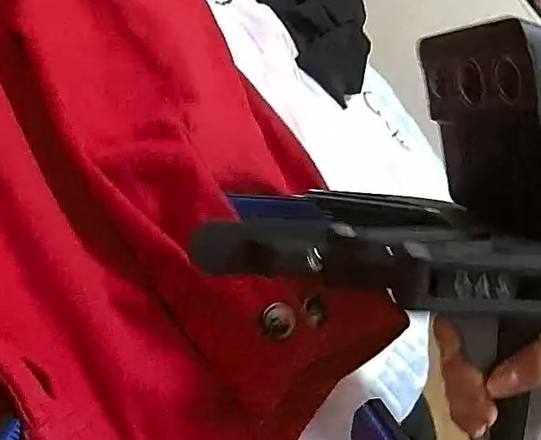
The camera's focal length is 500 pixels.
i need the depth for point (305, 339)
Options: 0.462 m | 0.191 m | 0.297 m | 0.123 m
0.191 m
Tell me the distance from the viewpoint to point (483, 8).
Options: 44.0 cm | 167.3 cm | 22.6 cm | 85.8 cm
167.3 cm
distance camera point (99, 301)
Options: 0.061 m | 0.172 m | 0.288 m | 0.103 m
0.172 m
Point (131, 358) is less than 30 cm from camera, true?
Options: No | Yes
Yes
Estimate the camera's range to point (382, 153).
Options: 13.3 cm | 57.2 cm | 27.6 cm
57.2 cm
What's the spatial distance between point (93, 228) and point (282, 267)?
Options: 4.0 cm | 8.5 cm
8.5 cm
